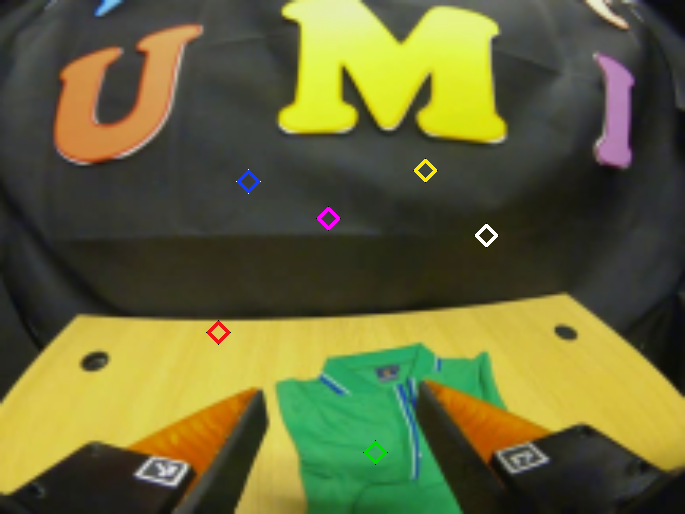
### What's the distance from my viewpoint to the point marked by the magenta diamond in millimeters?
382 mm

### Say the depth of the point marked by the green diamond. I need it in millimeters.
225 mm

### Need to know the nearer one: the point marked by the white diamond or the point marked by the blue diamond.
The point marked by the blue diamond

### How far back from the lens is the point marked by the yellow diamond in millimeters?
368 mm

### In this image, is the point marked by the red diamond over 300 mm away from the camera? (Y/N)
Y

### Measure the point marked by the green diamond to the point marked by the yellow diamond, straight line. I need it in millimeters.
406 mm

